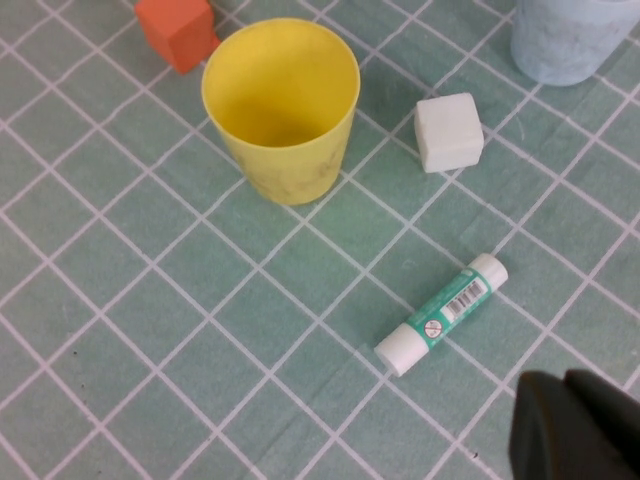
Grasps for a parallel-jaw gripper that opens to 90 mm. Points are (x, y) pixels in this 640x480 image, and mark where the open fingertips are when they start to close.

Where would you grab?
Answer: [[201, 126], [368, 103]]

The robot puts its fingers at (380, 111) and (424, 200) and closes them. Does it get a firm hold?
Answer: No

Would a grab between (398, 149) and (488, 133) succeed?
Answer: Yes

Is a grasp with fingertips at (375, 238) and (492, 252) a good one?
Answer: No

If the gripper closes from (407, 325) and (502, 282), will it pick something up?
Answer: No

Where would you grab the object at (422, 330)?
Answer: [[413, 289], [468, 345]]

